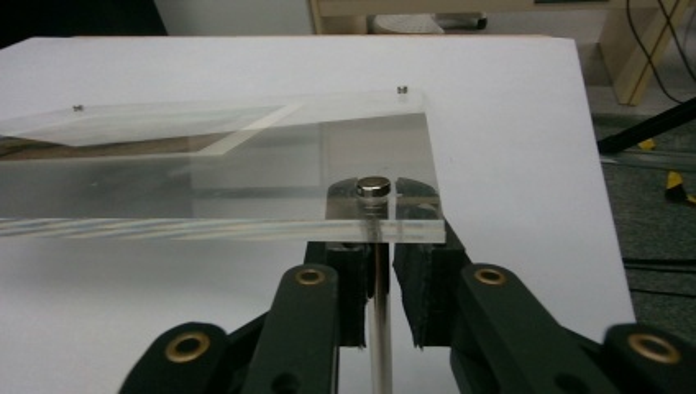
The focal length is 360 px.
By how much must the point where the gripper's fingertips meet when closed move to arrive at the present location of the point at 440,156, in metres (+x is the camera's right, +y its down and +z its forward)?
(0.051, -0.032, 0.116)

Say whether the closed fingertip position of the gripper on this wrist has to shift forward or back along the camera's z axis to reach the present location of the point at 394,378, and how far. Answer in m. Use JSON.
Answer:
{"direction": "forward", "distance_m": 0.023}

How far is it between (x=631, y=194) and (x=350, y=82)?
1.100 m

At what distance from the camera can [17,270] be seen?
0.203 m

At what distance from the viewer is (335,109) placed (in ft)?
0.942

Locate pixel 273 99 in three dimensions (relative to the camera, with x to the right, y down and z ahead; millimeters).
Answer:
(-65, -86, 315)

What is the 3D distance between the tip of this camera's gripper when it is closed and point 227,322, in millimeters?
95

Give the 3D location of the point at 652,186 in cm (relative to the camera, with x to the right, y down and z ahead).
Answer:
(90.3, -3.0, 104.8)

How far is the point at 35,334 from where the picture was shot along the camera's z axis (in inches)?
6.68

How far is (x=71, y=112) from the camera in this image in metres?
0.352

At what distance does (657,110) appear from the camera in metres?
1.227

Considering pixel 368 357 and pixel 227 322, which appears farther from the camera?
pixel 227 322

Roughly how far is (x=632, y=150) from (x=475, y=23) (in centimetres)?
112.0

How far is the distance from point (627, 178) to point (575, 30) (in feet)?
3.273

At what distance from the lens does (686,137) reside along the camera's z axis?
115.4 centimetres

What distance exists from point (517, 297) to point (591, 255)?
13.1 cm

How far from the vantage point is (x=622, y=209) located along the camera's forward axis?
1005mm

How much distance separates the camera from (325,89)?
316 millimetres

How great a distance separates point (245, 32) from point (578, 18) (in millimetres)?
1635

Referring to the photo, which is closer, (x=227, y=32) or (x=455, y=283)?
(x=455, y=283)

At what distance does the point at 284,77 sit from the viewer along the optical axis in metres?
0.346

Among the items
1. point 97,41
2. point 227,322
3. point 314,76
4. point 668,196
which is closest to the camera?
point 227,322

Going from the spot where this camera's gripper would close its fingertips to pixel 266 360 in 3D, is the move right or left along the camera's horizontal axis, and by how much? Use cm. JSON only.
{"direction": "left", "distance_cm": 2.0}

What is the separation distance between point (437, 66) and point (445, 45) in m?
0.048

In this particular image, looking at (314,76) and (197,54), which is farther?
(197,54)

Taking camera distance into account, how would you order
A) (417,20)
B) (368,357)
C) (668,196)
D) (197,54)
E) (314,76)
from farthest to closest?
(417,20) → (668,196) → (197,54) → (314,76) → (368,357)

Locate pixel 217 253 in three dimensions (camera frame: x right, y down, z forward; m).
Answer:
(-0.070, 0.031, 0.193)
